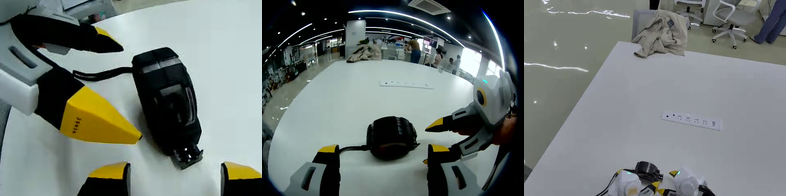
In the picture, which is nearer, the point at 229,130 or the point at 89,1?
the point at 229,130

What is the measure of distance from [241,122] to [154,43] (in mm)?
233

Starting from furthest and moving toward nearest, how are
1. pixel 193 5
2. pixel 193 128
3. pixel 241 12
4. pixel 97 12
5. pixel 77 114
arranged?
pixel 97 12, pixel 193 5, pixel 241 12, pixel 193 128, pixel 77 114

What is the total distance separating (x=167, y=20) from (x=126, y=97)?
0.923 feet

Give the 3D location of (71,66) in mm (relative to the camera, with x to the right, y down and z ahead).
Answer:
(-132, -64, 342)

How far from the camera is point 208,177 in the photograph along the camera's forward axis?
0.447 ft

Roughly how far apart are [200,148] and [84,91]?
130mm

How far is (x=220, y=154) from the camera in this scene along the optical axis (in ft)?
0.48

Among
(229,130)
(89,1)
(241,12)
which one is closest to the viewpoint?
(229,130)

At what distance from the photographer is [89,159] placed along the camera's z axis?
0.609 feet

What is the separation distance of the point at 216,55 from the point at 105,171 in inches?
10.14

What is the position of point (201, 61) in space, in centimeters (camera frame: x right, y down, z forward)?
(11.6, -6.2, 25.3)

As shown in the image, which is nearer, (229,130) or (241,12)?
(229,130)

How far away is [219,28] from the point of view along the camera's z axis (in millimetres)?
321

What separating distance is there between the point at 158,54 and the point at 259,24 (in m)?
0.39

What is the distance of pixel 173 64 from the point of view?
0.13 m

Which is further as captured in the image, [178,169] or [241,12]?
[241,12]

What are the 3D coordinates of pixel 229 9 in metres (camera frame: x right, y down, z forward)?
(0.297, -0.284, 0.401)

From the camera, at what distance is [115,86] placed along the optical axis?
0.855 feet

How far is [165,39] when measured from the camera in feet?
1.08

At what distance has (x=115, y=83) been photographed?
0.27 meters

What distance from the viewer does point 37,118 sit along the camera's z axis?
0.26 m

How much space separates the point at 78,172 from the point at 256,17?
1.828ft
